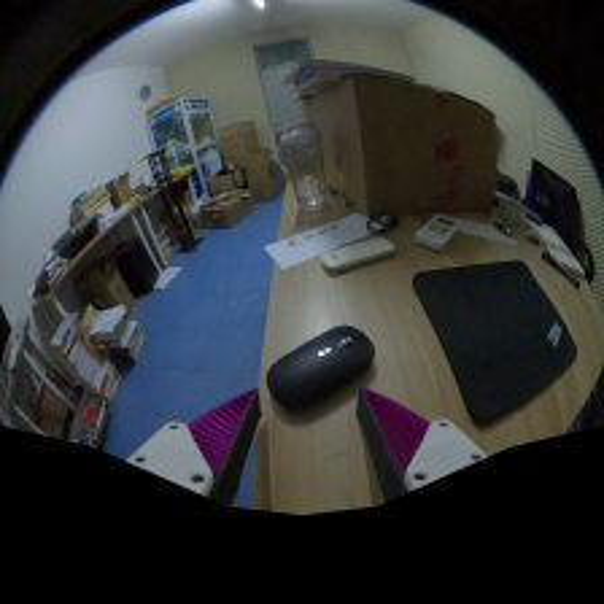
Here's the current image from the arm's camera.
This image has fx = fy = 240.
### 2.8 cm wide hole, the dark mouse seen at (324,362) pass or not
no

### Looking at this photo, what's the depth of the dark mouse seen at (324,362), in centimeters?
roughly 19 cm

